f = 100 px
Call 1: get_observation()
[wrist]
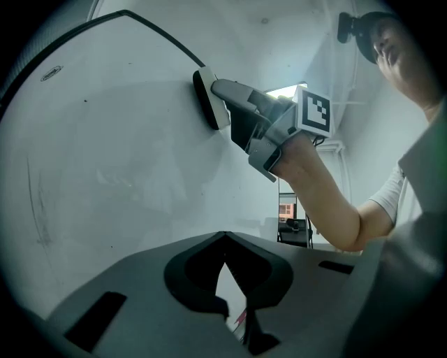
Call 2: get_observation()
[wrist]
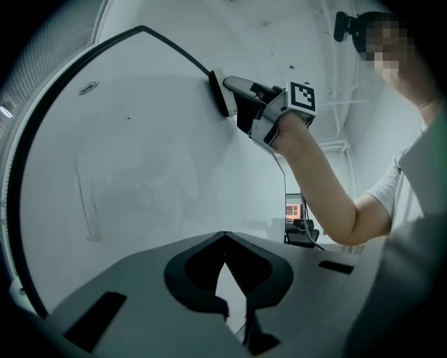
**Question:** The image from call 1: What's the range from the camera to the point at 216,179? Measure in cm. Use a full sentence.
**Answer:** The photo places the point at 216,179 at a depth of 19.4 cm.

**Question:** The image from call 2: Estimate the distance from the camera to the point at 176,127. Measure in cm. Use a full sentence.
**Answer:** In camera coordinates, the point at 176,127 has a depth of 13.8 cm.

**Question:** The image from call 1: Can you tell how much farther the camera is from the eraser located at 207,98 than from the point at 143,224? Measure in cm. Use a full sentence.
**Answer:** The offset in depth of the eraser located at 207,98 relative to the point at 143,224 is 5.5 cm.

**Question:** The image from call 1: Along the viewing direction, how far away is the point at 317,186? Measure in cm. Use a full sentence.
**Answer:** Looking through the camera, the point at 317,186 is about 12.9 cm away.

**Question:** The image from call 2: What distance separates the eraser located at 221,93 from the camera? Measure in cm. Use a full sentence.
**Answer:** The range from the camera to the eraser located at 221,93 is 18.8 cm.

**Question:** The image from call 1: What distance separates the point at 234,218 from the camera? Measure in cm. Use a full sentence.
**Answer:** The z-distance from the camera to the point at 234,218 is 23.3 cm.

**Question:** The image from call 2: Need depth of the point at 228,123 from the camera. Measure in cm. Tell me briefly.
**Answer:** The depth of the point at 228,123 is 24.6 cm.

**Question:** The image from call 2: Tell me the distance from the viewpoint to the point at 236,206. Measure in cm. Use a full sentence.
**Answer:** The distance between the lens and the point at 236,206 is 23.5 cm.

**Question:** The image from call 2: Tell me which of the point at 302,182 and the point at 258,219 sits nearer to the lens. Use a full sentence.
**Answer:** Of the point at 302,182 and the point at 258,219, the lower depth value goes to the point at 302,182.

